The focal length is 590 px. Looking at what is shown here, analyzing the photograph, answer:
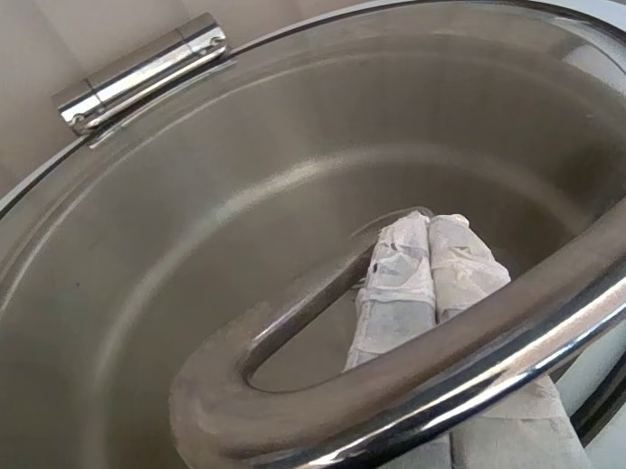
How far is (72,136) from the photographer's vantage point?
41.7 centimetres

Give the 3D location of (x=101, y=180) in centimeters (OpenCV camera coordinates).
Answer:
(-11.6, -2.9, 34.2)

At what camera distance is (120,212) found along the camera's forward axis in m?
0.346

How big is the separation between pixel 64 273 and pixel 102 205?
0.146ft

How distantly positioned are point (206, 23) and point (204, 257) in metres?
0.151

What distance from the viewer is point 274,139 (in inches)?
14.49

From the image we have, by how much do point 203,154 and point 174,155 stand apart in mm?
17

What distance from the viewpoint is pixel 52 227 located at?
0.320 meters

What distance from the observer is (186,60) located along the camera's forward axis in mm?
378

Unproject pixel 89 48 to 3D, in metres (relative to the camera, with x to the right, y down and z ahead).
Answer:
(-0.141, -0.118, 0.398)

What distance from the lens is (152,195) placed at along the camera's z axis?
356 mm

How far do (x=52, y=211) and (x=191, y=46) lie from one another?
0.442ft

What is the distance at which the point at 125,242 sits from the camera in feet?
1.132

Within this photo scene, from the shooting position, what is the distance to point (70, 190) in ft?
1.096

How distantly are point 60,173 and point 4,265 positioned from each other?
0.066m

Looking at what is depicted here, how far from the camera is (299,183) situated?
0.371 m

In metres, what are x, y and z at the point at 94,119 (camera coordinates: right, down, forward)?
(-0.126, -0.066, 0.362)

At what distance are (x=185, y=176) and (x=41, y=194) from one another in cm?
7.7
